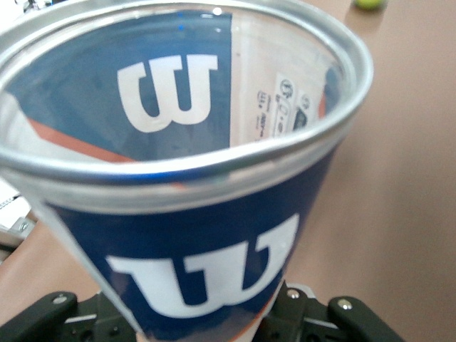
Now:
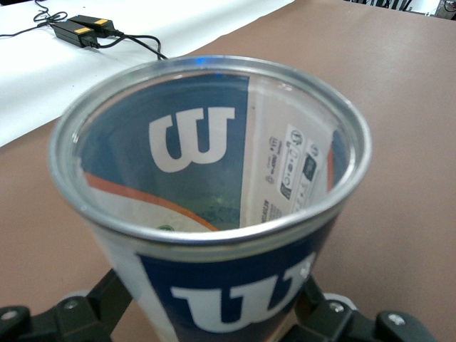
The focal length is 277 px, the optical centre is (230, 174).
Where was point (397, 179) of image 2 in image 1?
[395, 115]
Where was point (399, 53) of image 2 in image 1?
out of view
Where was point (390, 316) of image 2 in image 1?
on the gripper
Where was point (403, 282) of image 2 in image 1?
[398, 203]
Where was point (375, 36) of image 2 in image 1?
out of view
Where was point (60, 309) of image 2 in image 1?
on the gripper
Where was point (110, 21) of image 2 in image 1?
out of view
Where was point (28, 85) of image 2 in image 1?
hidden
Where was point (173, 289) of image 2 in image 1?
on the gripper
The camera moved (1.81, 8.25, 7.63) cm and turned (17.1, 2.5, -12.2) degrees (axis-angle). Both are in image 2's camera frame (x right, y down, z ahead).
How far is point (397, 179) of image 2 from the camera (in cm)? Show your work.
Match in image 1: (395, 115)
Lens distortion: small
Corrected for the turn = (395, 115) rotated by (-17.1, -2.5, 12.2) degrees = (379, 232)
Parallax in y = 232 - 179 = 53 px
Pixels from centre = 232 - 174 = 58 px
Depth = (focal length * move down - pixels from centre * move ahead) / parallax = (277 * 8.25 - 58 * 7.63) / 53 = (2285.25 - 442.54) / 53 = 1842.71 / 53 = 34.8 cm
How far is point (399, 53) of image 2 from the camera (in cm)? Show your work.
Match in image 1: out of view, so can't triangulate
Depth: about 61.7 cm
